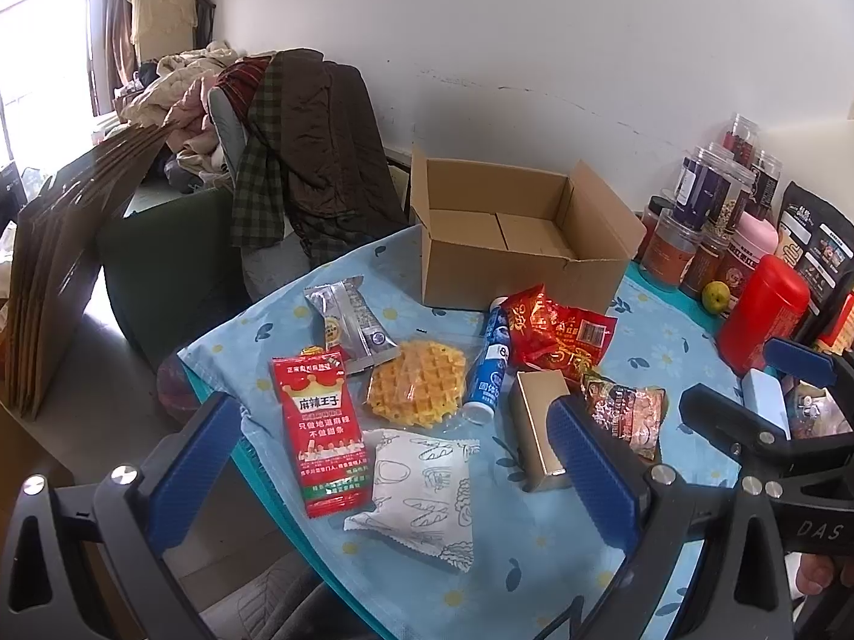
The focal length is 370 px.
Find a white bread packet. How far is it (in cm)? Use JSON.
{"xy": [422, 489], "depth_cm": 21.2}
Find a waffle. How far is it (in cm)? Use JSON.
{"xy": [416, 383], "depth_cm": 30.0}
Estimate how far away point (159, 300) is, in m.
0.971
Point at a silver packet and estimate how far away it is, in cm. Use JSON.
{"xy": [349, 320], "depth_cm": 33.3}
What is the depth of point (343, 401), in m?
0.288
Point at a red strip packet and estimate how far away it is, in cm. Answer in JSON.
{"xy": [322, 435], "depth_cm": 26.3}
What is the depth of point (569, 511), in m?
0.231
